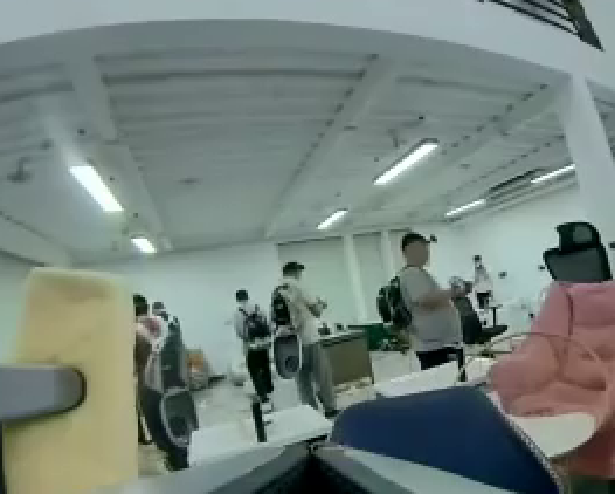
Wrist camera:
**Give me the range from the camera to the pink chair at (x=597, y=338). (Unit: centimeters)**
The pink chair at (x=597, y=338) sits about 124.5 cm away.

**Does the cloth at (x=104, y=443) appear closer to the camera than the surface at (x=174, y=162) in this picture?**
Yep

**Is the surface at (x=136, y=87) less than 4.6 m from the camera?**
Yep

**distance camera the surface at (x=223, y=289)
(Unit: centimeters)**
It's roughly 559.7 cm from the lens.

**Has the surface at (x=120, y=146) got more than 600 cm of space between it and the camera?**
Nope

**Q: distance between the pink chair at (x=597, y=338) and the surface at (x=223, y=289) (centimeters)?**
My estimate is 509.4 cm.

